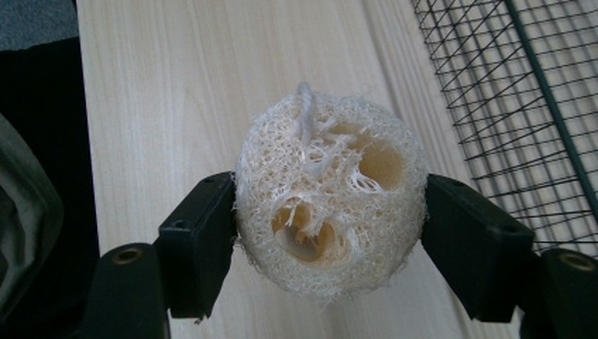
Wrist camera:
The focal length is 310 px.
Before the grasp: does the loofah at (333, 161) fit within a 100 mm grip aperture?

Yes

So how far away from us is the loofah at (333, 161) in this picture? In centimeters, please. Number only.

8.7

